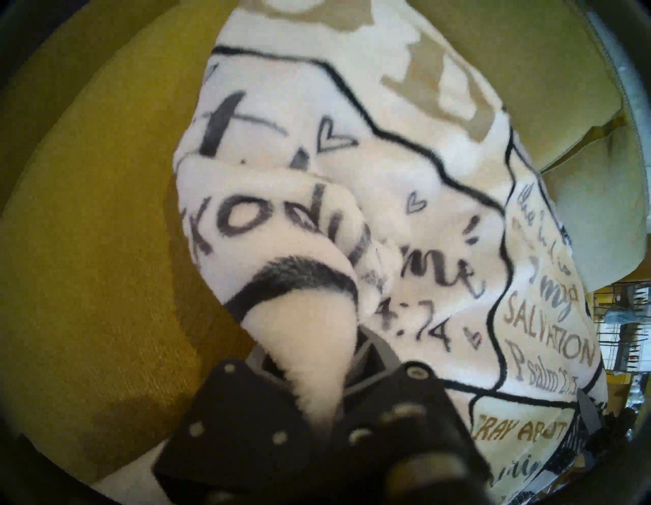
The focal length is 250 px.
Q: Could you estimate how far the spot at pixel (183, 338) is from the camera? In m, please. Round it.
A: 0.14 meters.
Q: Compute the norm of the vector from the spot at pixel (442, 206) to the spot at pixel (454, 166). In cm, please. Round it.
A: 4 centimeters.
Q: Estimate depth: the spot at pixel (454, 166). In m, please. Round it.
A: 0.20 meters.
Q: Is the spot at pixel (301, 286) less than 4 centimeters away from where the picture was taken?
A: No.
